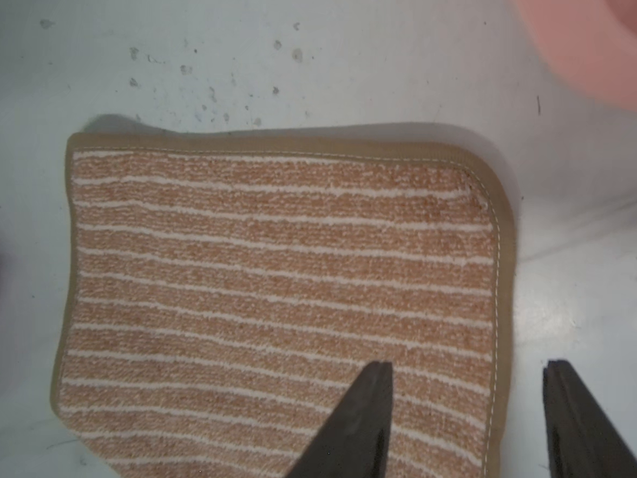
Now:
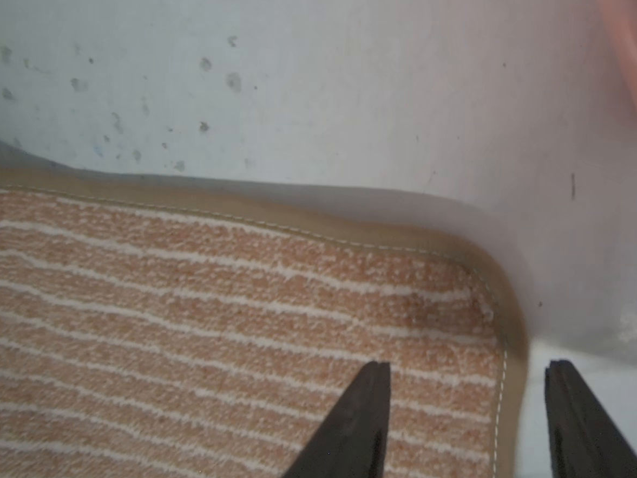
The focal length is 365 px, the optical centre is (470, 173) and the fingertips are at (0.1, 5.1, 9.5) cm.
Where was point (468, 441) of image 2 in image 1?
[476, 313]
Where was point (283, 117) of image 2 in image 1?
[332, 76]
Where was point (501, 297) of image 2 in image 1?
[493, 192]
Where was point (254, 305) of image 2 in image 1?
[313, 221]
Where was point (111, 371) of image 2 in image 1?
[203, 290]
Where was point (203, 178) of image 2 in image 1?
[274, 129]
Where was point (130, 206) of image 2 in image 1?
[222, 154]
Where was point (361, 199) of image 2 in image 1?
[389, 127]
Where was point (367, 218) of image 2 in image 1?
[395, 139]
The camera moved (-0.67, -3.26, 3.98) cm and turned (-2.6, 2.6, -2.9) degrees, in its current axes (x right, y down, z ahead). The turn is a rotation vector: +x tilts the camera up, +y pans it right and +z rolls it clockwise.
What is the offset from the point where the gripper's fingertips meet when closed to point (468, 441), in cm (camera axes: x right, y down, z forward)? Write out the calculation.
Match in image 1: (476, 313)
Lens distortion: small
Corrected for the turn = (476, 313) rotated by (2.6, -2.6, 2.9) degrees = (453, 294)
Disparity in y = 294 − 441 = -147 px
Pixels from centre = 294 − 173 = 121 px
Depth = (focal length × move down − pixels from centre × move ahead) ÷ disparity = (365 × (-3.26) − 121 × 3.98) ÷ (-147) = (-1189.9 − 481.58) ÷ (-147) = -1671.48 ÷ (-147) = 11.4 cm
Right of the camera ≈ 0.0 cm
Down from the camera ≈ 7.8 cm
Offset = (right, down, depth) − fingertips = (0.0, 7.8, 11.4) − (0.1, 5.1, 9.5) = (-0.1, 2.7, 1.9) cm
If I closed now, would that point be between the fingertips? no
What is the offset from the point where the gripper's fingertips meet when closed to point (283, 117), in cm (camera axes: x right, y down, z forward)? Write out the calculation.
Match in image 1: (332, 76)
Lens distortion: small
Corrected for the turn = (332, 76) rotated by (2.6, -2.6, 2.9) degrees = (316, 49)
Disparity in y = 49 − 117 = -68 px
Pixels from centre = 49 − 173 = -124 px
Depth = (focal length × move down − pixels from centre × move ahead) ÷ disparity = (365 × (-3.26) − (-124) × 3.98) ÷ (-68) = (-1189.9 − (-493.52)) ÷ (-68) = -696.38 ÷ (-68) = 10.2 cm
Right of the camera ≈ -5.2 cm
Down from the camera ≈ -1.4 cm
Offset = (right, down, depth) − fingertips = (-5.2, -1.4, 10.2) − (0.1, 5.1, 9.5) = (-5.3, -6.5, 0.7) cm
If I closed now, would that point be between the fingertips? no
